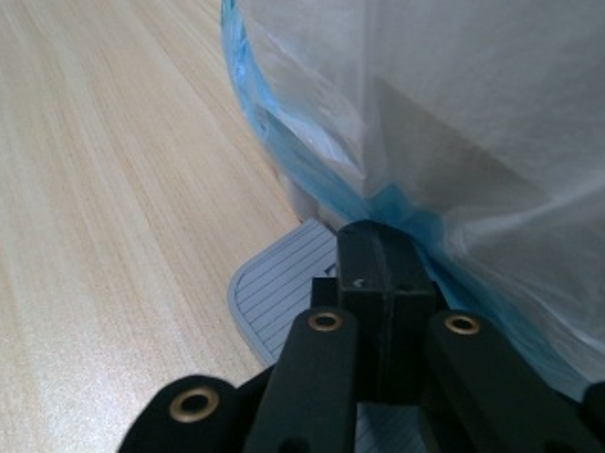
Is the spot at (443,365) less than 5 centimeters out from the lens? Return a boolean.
False
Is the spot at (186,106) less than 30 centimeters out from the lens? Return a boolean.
True
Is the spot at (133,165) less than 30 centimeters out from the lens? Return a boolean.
True
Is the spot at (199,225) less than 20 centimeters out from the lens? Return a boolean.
True
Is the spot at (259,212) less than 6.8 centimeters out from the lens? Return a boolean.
False
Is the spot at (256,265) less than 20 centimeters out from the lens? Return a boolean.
True
